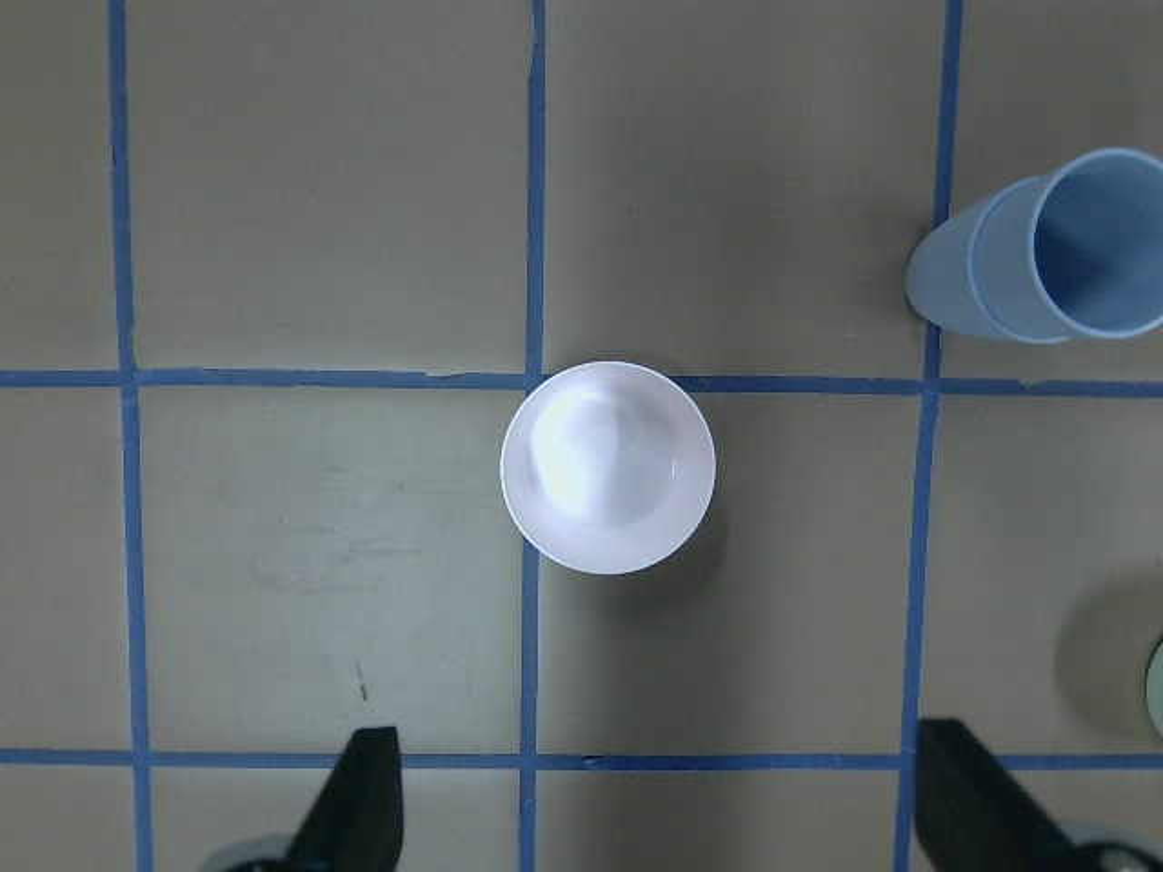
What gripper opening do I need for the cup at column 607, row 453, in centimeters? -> Something like 11.9 cm.
